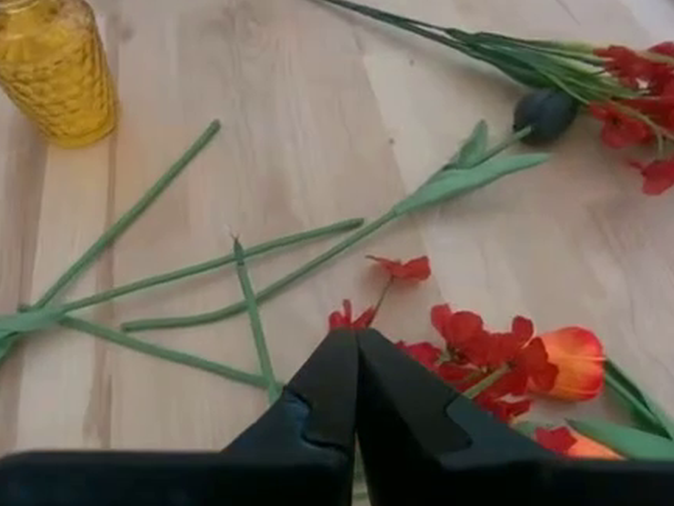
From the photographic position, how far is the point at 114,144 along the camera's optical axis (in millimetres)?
340

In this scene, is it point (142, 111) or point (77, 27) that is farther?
point (142, 111)

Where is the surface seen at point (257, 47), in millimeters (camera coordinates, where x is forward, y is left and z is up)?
(396, 63, 163)

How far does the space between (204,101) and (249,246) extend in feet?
0.426

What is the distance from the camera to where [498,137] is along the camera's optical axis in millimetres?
357

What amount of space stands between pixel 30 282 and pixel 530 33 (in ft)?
1.348

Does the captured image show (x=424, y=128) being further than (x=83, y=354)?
Yes

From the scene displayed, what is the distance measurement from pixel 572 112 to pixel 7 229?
0.370 m

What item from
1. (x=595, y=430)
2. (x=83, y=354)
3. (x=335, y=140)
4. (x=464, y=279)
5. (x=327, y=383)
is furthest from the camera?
(x=335, y=140)

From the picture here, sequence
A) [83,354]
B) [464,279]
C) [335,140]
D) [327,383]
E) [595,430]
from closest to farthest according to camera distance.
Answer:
[327,383] → [595,430] → [83,354] → [464,279] → [335,140]

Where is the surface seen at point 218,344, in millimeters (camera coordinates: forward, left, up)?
(272, 65, -50)

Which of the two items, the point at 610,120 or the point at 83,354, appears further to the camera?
the point at 610,120

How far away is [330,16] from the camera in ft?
1.374

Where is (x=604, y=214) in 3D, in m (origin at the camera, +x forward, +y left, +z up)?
(0.327, -0.169, 0.025)

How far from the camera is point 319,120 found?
14.11 inches

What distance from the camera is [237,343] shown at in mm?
273

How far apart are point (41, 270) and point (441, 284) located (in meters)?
0.237

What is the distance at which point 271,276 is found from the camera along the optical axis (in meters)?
0.294

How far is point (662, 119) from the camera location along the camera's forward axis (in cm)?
30.5

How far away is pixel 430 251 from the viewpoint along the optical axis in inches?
12.11

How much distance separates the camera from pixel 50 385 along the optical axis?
0.256 metres

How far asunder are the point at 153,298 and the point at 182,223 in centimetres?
5.3

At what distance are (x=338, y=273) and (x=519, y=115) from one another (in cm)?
16.5
